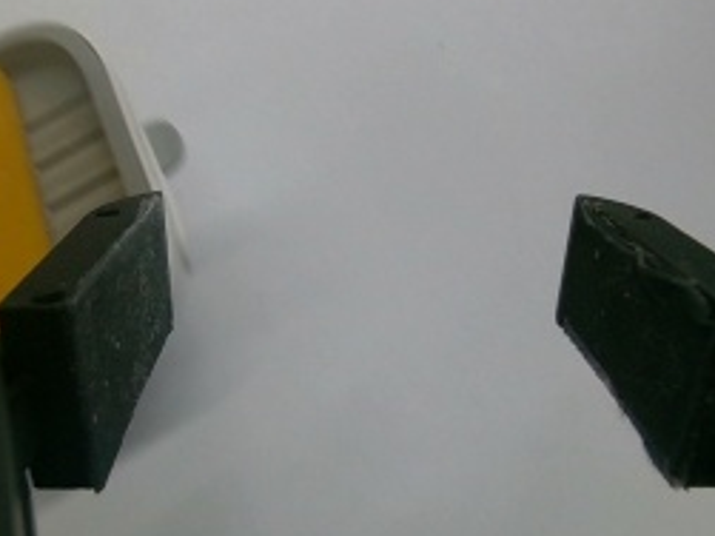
> Who's farther from the camera here, the point at (272, 480) or the point at (183, 138)? Tell me briefly.
The farther one is the point at (183, 138).
> Roughly how far is the point at (431, 78) from the point at (272, 480) in the actual scene? No need to be exact. Tell me briefly.
Somewhere around 8in.
> How far off is the point at (696, 41) from the point at (451, 363)? No need to be exact. Tell me briefly.
Somewhere around 11in.
> Compared with the point at (451, 363), is the point at (431, 78) closer to the camera? True or false?
false
> Measure the point at (249, 363) to the point at (394, 223), straight line. No need to be exact. Tell me briefly.
~3in
> From the camera, how far is the point at (394, 223)? No need to be exact. Tell me briefly.
Around 10in.
> If I'm looking through this camera, how far away is the point at (696, 41)? No need to be exact. Tell me briefly.
Roughly 15in from the viewpoint.
